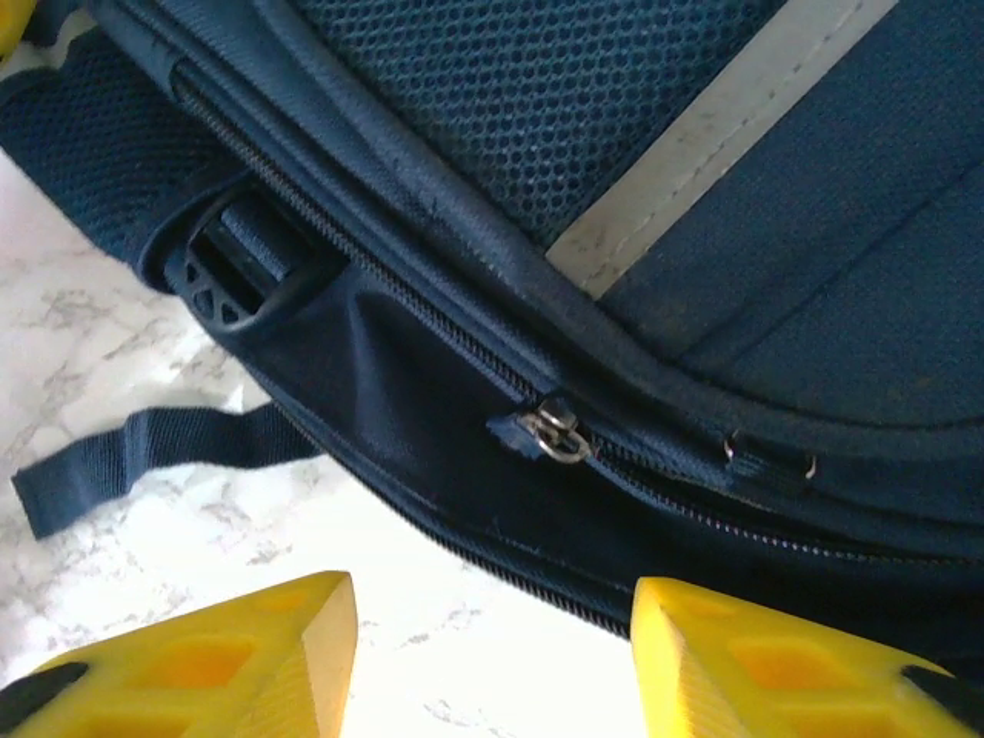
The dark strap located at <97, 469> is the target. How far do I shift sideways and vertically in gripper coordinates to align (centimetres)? You'd move 13.3cm to the left and 4.1cm down.
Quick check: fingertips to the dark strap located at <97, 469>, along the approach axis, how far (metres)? 0.098m forward.
